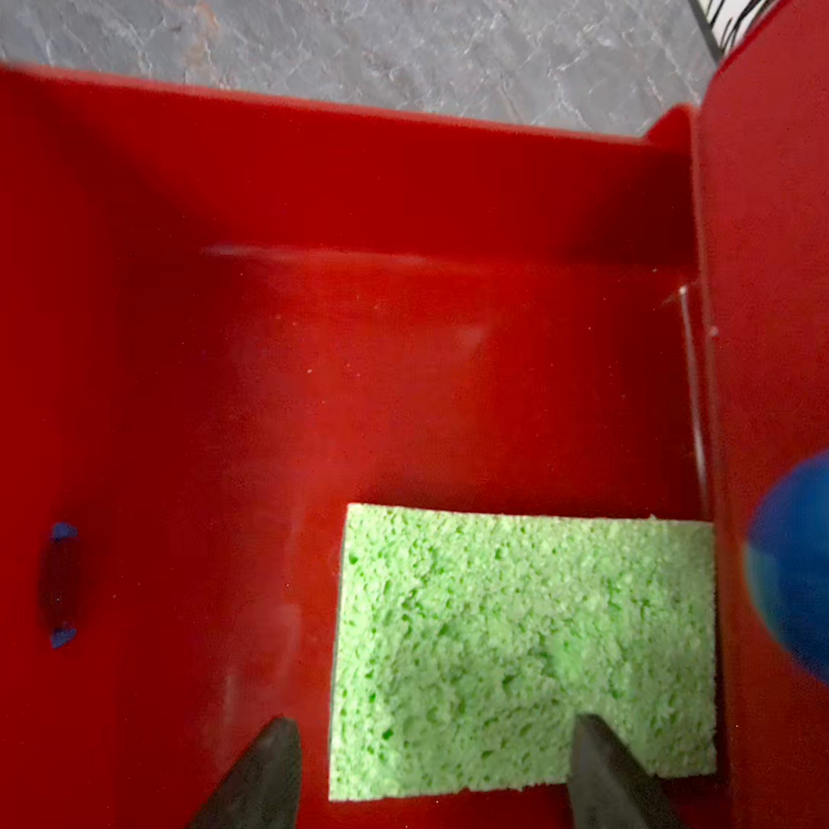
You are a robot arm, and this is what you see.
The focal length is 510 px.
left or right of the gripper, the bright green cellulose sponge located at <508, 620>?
right

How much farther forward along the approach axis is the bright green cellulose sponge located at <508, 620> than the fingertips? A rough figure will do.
4 centimeters

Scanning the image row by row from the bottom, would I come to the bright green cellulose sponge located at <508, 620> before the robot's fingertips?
no

